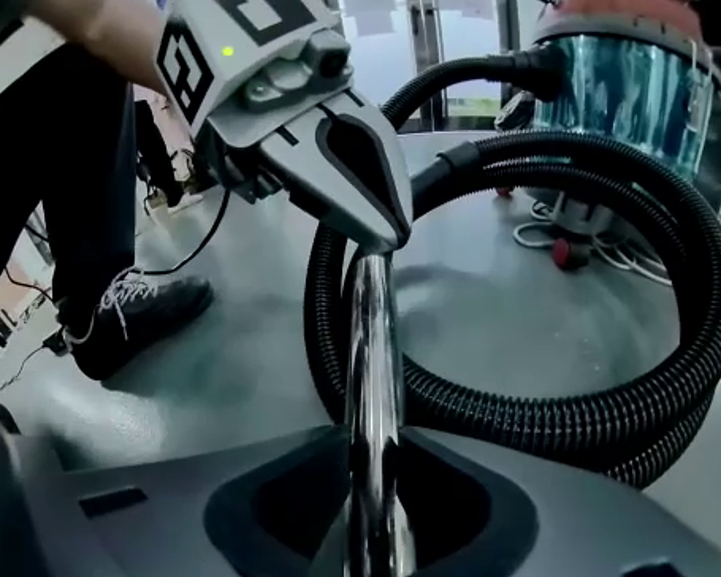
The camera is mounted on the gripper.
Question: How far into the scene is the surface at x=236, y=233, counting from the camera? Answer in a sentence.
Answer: The surface at x=236, y=233 has a depth from the camera of 0.583 m.

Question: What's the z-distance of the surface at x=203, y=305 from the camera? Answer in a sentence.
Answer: In camera coordinates, the surface at x=203, y=305 has a depth of 0.343 m.

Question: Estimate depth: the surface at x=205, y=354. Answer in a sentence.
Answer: The surface at x=205, y=354 lies at roughly 0.268 m from the camera.

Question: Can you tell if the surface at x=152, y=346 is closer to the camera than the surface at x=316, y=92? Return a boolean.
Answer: false

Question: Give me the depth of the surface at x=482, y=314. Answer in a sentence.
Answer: The camera sees the surface at x=482, y=314 at a depth of 0.242 m.

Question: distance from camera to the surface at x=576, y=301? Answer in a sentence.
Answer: From the viewpoint of this photo, the surface at x=576, y=301 is 0.228 m away.

